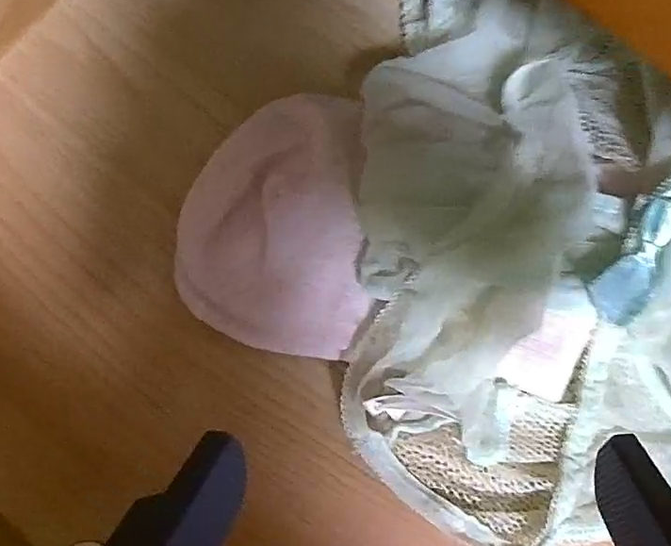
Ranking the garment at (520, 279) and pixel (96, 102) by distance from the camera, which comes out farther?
pixel (96, 102)
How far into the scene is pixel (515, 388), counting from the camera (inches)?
about 6.2 in
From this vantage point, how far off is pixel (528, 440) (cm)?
about 15.8 cm
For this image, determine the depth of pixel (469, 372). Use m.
about 0.154 m
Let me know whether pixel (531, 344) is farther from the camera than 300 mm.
nope
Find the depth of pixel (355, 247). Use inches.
about 6.2 in
